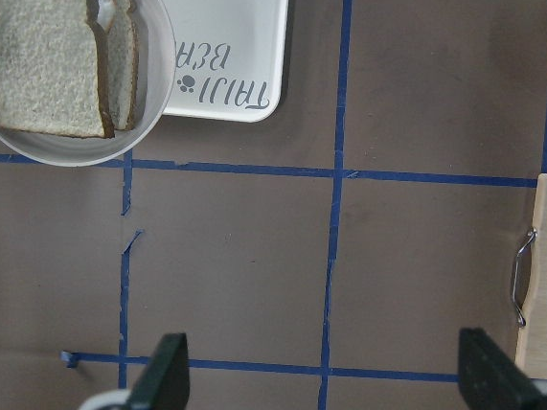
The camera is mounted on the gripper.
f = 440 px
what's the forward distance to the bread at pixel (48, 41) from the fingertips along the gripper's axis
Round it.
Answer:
Roughly 0.23m
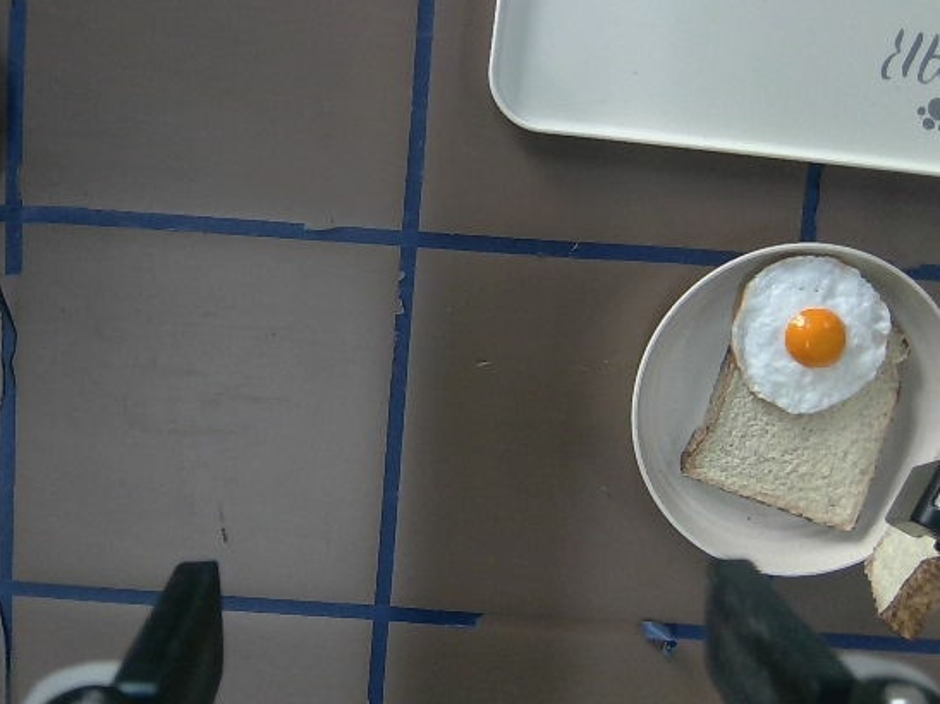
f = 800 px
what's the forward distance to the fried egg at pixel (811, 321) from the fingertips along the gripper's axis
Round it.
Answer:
Roughly 0.29m
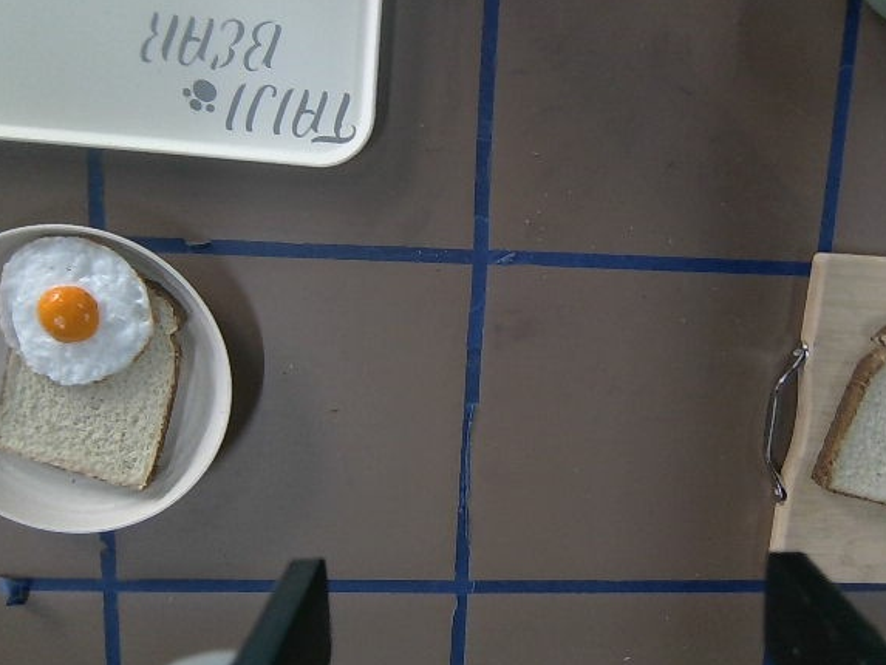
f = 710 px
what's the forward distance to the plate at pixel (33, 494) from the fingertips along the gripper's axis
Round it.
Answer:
Roughly 0.30m
